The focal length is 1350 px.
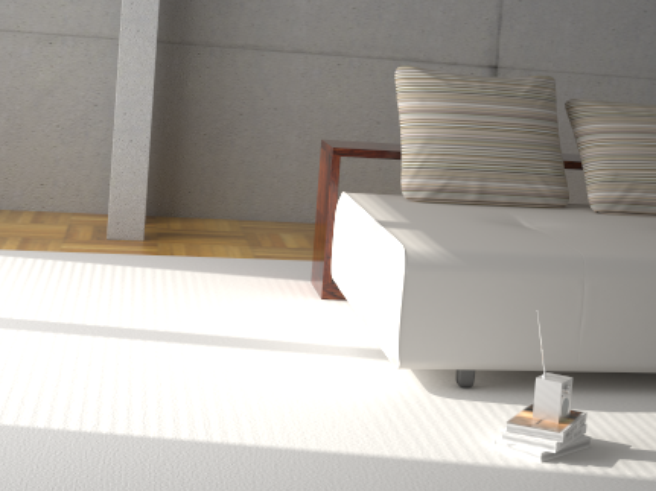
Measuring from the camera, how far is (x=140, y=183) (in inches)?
300

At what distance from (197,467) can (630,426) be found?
153cm

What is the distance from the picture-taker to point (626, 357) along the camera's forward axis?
4.93m

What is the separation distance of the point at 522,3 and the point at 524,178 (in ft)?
9.64

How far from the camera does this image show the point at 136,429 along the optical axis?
4288 mm

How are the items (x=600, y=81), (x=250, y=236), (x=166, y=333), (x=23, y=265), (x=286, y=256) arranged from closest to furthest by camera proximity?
(x=166, y=333), (x=23, y=265), (x=286, y=256), (x=250, y=236), (x=600, y=81)

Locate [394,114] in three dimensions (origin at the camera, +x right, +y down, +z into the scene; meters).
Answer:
(0.43, -0.85, 8.71)

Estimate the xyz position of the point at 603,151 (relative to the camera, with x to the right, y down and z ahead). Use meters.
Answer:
(1.28, -0.44, 6.18)

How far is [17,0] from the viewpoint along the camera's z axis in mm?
8280

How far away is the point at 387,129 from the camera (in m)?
8.72

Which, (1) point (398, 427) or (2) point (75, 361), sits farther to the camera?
(2) point (75, 361)

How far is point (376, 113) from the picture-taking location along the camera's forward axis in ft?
28.5

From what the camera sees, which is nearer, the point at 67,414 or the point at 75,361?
the point at 67,414

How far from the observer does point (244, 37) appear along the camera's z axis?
849 cm

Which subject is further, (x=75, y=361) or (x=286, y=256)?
(x=286, y=256)

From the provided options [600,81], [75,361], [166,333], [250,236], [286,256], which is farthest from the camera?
[600,81]

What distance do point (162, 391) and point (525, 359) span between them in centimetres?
128

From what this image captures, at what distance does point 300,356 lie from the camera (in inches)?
208

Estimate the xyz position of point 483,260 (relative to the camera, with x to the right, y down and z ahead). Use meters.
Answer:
(0.56, 0.06, 4.81)

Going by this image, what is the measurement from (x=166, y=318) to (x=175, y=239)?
2.03 metres

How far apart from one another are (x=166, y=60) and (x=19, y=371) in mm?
3920

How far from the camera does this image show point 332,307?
621 cm

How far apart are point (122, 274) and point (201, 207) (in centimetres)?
199
